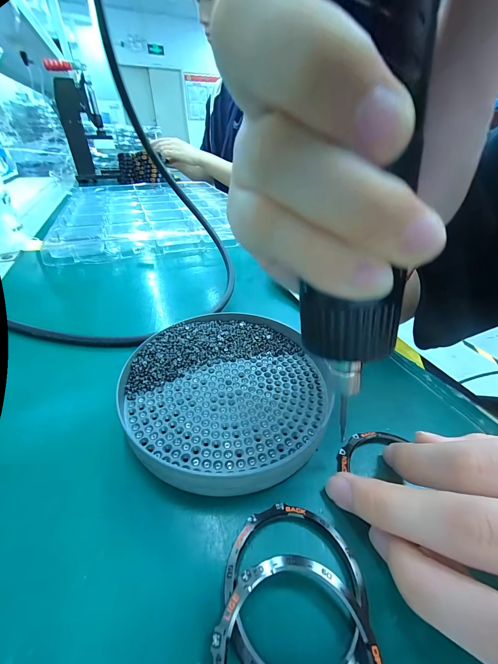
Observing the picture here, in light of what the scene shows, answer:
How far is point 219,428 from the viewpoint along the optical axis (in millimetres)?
131

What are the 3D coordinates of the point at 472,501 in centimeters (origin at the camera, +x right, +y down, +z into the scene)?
(6.7, 5.1, 7.9)

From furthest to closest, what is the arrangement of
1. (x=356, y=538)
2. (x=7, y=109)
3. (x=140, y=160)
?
(x=7, y=109) → (x=140, y=160) → (x=356, y=538)

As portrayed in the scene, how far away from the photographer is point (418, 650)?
8.2 cm

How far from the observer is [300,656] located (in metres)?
0.078

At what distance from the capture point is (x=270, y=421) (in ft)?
0.444

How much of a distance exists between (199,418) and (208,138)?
1308 millimetres

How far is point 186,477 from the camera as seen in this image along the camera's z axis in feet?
0.370

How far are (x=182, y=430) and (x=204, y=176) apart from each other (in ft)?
3.055

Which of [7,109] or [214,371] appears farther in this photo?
[7,109]

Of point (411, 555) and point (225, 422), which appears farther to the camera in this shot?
point (225, 422)

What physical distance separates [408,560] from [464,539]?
0.060 ft

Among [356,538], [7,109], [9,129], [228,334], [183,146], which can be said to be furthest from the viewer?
[7,109]

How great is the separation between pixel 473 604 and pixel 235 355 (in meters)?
0.135

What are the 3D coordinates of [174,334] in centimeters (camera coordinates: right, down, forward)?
(-4.8, 0.1, 17.3)

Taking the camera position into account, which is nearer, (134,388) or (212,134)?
(134,388)

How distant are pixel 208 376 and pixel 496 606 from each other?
0.435 feet

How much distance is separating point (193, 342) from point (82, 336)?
8.3cm

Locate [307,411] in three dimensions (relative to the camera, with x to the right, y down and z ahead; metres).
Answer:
(0.031, 0.042, 0.141)

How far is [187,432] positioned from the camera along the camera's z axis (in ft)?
0.423

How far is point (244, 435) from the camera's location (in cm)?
12.9

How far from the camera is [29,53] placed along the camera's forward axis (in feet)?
3.744

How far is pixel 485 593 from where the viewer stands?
6.8cm
